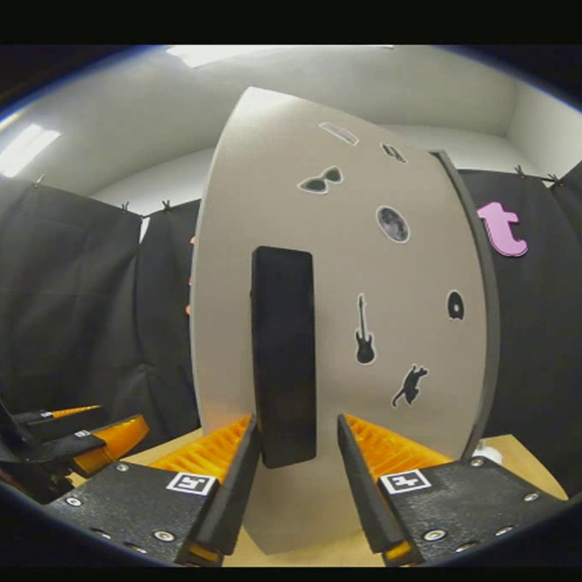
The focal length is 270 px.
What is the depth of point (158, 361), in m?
1.06
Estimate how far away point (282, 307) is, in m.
0.15
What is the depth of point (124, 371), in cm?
95.4
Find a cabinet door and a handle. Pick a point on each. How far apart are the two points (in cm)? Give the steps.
Cabinet door: at (345, 281), depth ~ 19.7 cm
Handle: at (284, 353), depth ~ 15.0 cm
Gap across the image ~ 6.8 cm
Depth gap = 19.7 - 15.0 = 4.7 cm
Total distance = sqrt(gap across the image**2 + depth gap**2) = sqrt(6.8**2 + 4.7**2) = 8.3 cm
